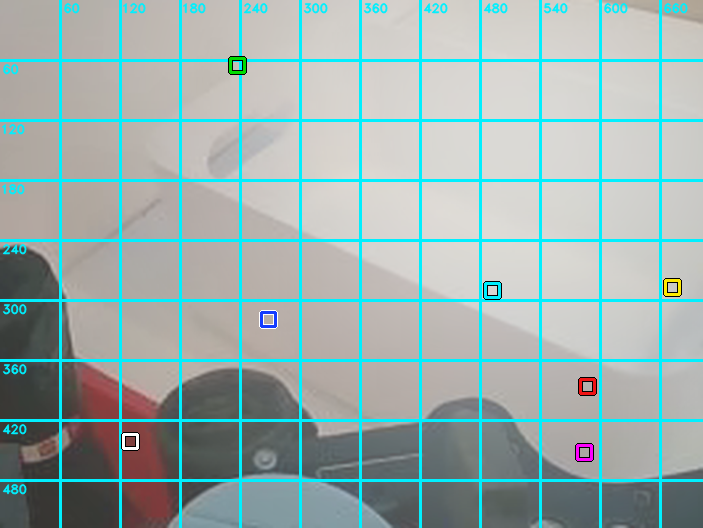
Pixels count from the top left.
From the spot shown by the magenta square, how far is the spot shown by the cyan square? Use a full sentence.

distance from the spot shown by the magenta square to the spot shown by the cyan square is roughly 179 mm

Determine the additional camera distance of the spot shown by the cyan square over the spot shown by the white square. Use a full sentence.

The additional distance from the camera to the spot shown by the cyan square, beyond the spot shown by the white square, is 159 mm.

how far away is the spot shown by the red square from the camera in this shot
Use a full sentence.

The distance from the camera to the spot shown by the red square is 441 mm.

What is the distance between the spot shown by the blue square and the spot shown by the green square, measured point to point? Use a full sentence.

The spot shown by the blue square and the spot shown by the green square are 240 mm apart.

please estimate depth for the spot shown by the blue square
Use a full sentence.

The camera sees the spot shown by the blue square at a depth of 560 mm.

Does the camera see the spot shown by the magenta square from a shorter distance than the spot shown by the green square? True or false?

true

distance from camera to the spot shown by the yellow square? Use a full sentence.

The spot shown by the yellow square sits 628 mm from the camera.

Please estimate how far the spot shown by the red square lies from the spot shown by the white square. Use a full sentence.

The real-world distance between the spot shown by the red square and the spot shown by the white square is approximately 196 mm.

